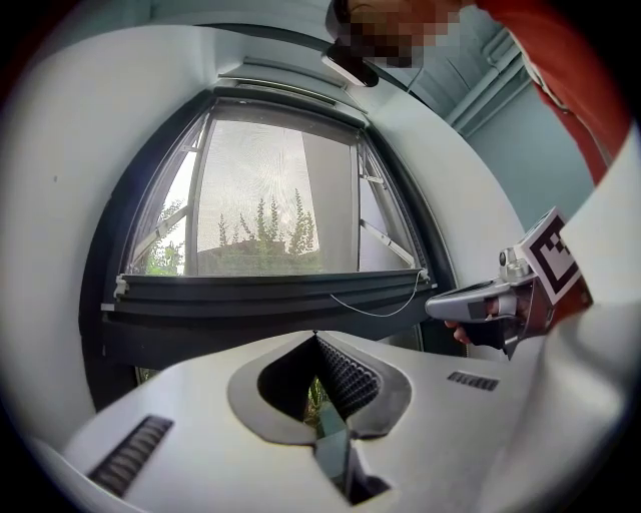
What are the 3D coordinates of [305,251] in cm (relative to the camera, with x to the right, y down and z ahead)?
(-5.3, -1.9, 62.1)

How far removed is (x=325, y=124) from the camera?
555 mm

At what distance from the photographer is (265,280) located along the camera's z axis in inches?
8.26

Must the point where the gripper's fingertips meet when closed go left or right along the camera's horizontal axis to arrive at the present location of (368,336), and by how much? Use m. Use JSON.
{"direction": "right", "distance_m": 0.081}

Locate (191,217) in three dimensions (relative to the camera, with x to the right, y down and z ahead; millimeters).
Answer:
(-436, -133, 424)

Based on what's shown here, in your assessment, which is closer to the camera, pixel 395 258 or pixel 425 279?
pixel 425 279

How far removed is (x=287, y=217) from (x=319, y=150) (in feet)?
1.196

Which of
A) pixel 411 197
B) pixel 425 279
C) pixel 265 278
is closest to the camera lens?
pixel 265 278

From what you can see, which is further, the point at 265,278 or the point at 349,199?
the point at 349,199

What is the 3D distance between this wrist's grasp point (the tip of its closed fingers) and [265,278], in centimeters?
13.3

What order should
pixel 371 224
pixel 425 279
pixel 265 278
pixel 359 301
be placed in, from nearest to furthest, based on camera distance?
pixel 265 278, pixel 359 301, pixel 425 279, pixel 371 224

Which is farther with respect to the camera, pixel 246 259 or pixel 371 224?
pixel 371 224

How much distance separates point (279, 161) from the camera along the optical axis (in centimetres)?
55.5

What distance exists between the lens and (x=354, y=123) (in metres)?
0.575

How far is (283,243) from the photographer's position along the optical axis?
58.5cm

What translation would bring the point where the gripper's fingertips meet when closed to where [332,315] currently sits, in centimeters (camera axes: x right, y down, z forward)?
(1.3, 4.0, 12.3)

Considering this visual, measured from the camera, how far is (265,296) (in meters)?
0.203

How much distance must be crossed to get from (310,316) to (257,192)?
0.508 m

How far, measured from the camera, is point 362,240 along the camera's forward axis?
0.678m

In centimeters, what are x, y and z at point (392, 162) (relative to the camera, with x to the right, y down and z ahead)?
(28.9, -37.1, 51.0)

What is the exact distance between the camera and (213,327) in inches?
6.60

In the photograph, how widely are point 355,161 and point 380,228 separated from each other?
14.26 inches

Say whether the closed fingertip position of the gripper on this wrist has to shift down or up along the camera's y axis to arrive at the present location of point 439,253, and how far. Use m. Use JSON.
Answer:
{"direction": "up", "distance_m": 0.061}

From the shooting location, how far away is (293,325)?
0.682 feet

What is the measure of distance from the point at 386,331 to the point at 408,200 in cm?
42.7

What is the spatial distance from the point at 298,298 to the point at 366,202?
585 millimetres

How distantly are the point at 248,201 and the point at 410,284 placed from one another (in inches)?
22.92
